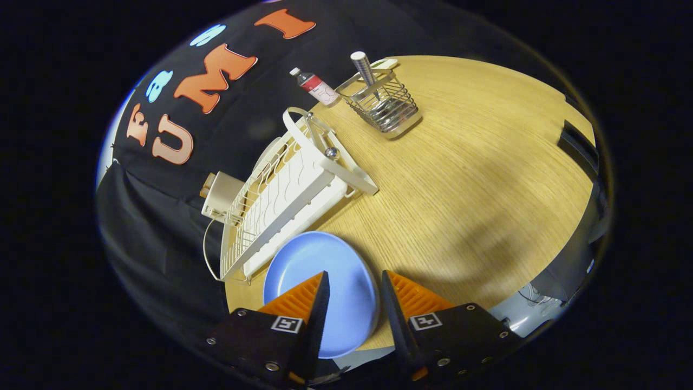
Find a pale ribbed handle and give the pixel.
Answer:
[364, 67]

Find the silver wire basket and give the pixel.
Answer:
[384, 102]

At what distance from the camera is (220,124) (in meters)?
0.525

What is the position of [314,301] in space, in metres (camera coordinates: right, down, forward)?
(-0.023, 0.074, 0.096)

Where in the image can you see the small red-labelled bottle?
(316, 87)

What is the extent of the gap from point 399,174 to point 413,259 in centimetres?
12.0

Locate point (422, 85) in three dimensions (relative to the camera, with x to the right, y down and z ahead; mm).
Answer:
(145, -273, 262)

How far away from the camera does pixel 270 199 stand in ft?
1.342

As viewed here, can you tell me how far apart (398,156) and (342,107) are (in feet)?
1.033

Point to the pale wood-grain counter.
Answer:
[476,178]

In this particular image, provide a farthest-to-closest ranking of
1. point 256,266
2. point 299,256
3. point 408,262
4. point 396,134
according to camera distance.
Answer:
1. point 256,266
2. point 299,256
3. point 396,134
4. point 408,262

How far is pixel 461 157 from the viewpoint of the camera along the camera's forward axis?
6.63 inches

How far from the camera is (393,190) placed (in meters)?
0.212

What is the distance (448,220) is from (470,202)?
0.099 feet

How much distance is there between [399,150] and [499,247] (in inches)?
7.47

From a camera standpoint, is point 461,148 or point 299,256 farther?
point 299,256

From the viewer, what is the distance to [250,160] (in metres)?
0.727

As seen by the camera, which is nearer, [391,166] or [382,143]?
[391,166]

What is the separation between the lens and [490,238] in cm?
11.7

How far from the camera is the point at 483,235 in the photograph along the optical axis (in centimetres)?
12.3

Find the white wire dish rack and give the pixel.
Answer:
[281,200]

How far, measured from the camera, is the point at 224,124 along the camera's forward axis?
1.756ft
